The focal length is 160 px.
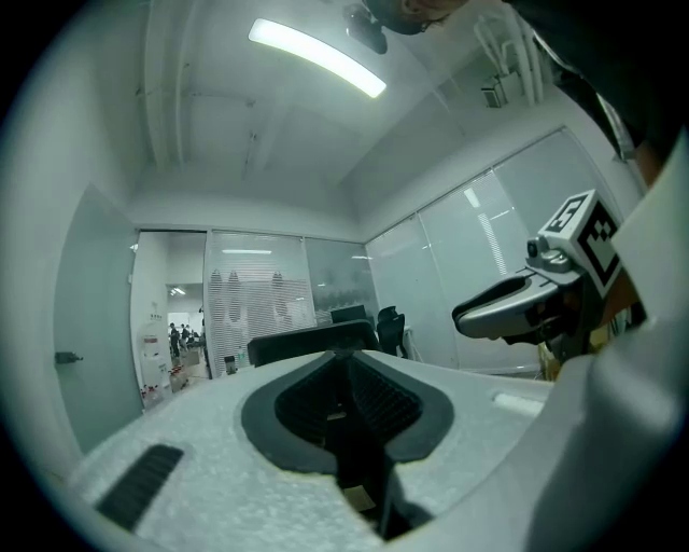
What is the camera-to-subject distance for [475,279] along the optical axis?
5.395 feet

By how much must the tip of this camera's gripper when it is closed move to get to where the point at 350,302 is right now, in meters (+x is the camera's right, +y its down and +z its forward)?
(0.071, 0.389, 2.406)

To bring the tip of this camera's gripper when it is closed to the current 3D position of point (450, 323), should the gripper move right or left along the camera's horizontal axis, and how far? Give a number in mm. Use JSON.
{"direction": "right", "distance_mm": 1365}

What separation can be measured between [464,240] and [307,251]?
6.968ft

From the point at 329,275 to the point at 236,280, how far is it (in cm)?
128.8

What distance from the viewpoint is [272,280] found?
6.383ft

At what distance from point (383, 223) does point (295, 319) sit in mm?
2056

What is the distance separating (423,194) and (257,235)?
7.873 feet

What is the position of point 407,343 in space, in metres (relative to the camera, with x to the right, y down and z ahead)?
(0.905, 1.010, 2.179)

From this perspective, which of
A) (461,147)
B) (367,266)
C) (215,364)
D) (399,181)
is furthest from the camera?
(367,266)

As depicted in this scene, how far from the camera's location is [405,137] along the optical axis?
85.77 inches

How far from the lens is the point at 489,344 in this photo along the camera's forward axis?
1458 mm

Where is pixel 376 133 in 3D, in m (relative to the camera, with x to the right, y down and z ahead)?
(0.509, -2.331, 2.159)

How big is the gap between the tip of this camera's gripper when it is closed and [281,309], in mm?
2001

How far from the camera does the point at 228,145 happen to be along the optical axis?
165.3cm

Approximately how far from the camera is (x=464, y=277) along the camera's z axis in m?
1.742

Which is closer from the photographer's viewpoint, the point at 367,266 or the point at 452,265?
the point at 452,265

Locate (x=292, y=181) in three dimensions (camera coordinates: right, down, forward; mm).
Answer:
(-919, -1605, 2518)

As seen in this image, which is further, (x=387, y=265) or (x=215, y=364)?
(x=387, y=265)

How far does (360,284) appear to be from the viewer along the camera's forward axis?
273.1 centimetres

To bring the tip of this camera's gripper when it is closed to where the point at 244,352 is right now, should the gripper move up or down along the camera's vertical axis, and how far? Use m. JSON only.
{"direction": "down", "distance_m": 0.804}

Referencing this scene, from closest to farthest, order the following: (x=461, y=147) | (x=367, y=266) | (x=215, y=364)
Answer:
(x=215, y=364) → (x=461, y=147) → (x=367, y=266)

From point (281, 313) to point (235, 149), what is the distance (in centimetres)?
246.4

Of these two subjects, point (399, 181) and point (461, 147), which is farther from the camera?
point (399, 181)

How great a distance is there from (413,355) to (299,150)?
3602 millimetres

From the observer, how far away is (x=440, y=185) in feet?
6.231

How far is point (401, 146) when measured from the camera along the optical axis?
7.426 feet
